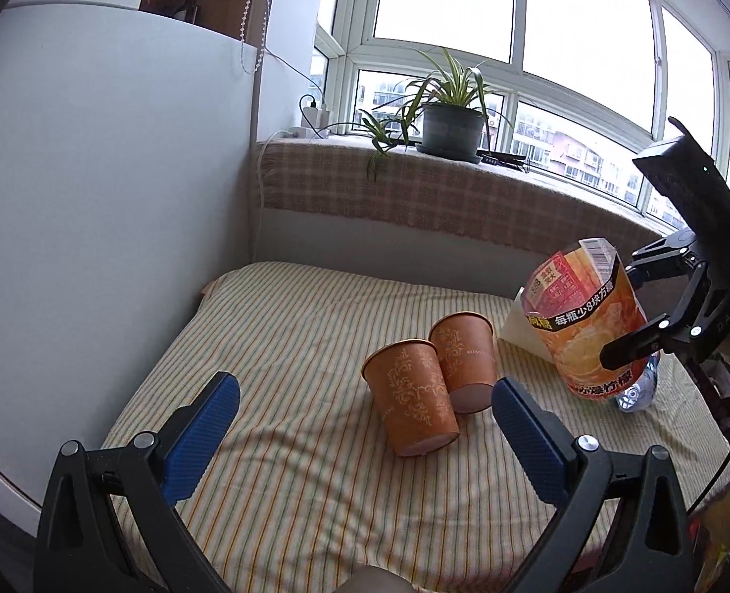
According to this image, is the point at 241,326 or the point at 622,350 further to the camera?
the point at 241,326

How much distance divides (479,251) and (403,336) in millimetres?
288

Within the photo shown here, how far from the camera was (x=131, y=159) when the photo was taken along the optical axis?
9.57 inches

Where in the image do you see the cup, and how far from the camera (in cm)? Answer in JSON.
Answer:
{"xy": [584, 324], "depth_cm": 14.8}

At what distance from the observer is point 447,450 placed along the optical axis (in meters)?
0.24

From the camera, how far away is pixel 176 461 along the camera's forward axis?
62mm

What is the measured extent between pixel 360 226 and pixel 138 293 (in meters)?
0.40

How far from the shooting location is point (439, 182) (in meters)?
0.51

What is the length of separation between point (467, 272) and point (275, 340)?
0.40 metres

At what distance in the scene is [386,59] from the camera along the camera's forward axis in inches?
37.24

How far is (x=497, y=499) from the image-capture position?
192 millimetres

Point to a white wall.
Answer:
(89, 176)

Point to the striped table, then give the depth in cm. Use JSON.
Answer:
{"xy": [263, 354], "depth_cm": 31.5}

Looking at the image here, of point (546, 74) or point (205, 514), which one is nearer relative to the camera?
point (205, 514)

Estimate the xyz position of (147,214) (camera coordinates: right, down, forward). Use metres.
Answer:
(-0.267, -0.100, 0.297)

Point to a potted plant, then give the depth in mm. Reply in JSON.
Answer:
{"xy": [448, 126], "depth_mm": 540}

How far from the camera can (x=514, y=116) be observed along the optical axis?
1.02 meters

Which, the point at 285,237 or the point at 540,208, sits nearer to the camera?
the point at 540,208

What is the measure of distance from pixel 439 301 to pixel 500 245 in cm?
20.9

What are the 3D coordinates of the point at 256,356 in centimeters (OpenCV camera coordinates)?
(-11.6, 6.5, 31.0)

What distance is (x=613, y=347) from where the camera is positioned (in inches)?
5.37
